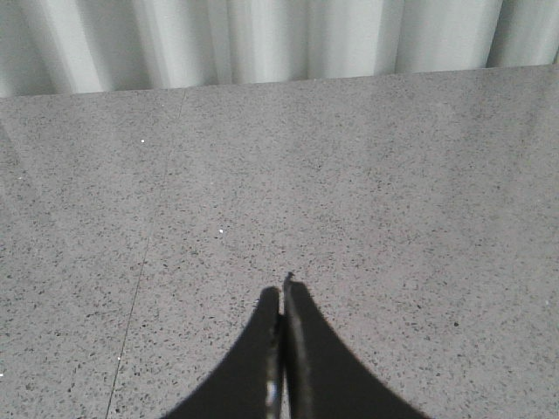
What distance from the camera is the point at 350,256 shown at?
36.3 centimetres

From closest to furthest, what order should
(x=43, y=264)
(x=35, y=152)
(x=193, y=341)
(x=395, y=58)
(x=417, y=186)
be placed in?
(x=193, y=341)
(x=43, y=264)
(x=417, y=186)
(x=35, y=152)
(x=395, y=58)

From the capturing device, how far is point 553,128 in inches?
19.89

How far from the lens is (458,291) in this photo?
331 mm

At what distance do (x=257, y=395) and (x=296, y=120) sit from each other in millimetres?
491

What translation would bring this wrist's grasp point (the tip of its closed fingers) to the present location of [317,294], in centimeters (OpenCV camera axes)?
(2.9, 4.2, 21.7)

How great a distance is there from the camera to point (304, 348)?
0.081 meters

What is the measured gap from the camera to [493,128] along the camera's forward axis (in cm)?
50.9

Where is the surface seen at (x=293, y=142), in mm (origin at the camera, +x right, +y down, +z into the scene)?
(20, -66, 499)

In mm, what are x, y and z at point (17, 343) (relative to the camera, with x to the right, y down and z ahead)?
(-185, 103, 309)

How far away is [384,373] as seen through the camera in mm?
284

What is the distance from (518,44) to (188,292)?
1.965 feet

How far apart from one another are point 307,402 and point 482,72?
2.177ft

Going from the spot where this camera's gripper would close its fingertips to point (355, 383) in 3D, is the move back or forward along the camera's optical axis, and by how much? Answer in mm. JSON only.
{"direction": "back", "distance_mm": 47}

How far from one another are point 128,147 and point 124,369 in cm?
28.4

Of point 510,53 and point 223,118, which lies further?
point 510,53

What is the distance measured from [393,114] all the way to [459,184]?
148 millimetres

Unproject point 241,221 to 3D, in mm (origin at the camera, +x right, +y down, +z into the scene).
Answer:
(-33, 20, 399)

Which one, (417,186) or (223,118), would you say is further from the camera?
(223,118)

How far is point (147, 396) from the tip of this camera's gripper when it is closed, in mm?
205

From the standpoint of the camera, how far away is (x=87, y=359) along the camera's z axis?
0.979ft

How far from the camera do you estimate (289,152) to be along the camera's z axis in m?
0.485

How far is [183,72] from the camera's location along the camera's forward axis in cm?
61.2

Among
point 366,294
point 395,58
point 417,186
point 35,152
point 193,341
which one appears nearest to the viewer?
point 193,341

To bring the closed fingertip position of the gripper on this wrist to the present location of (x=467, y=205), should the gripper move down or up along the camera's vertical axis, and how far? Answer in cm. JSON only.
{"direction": "up", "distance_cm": 2.6}

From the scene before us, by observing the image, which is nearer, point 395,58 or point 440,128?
point 440,128

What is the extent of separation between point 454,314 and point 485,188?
16.3cm
